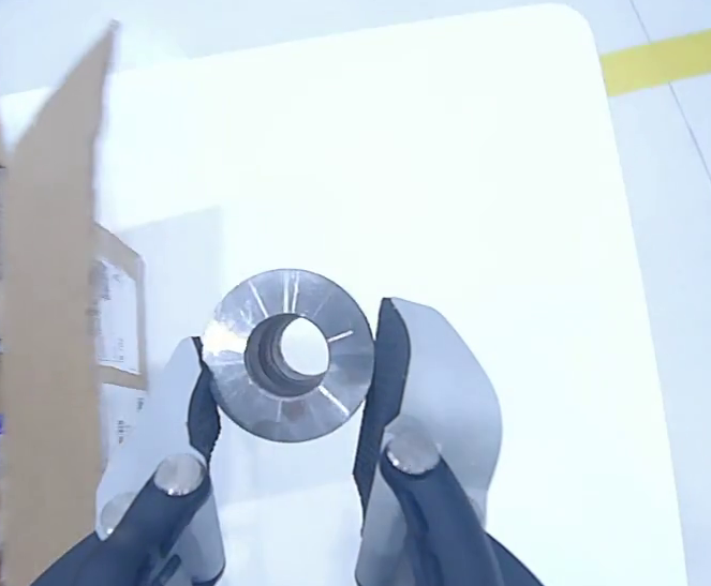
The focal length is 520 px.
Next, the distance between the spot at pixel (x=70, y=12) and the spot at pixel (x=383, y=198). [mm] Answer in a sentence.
The direct distance between the spot at pixel (x=70, y=12) and the spot at pixel (x=383, y=198) works out to 1267 millimetres.

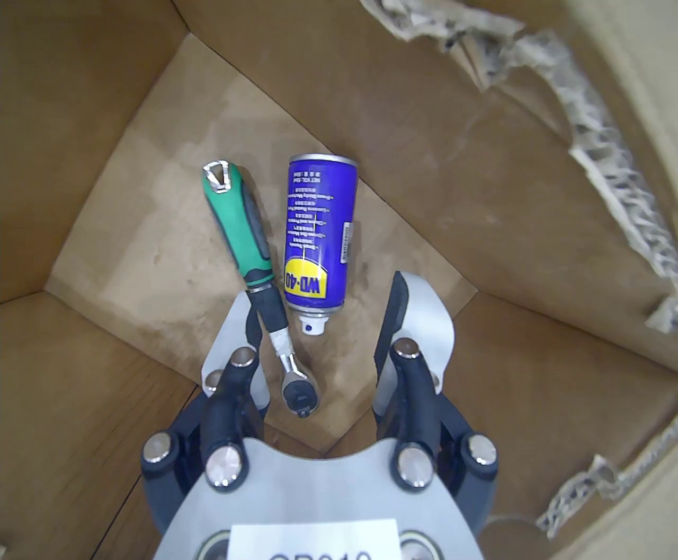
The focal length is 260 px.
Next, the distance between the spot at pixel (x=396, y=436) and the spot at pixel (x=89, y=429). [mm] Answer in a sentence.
The direct distance between the spot at pixel (x=396, y=436) and the spot at pixel (x=89, y=429) works out to 188 millimetres.

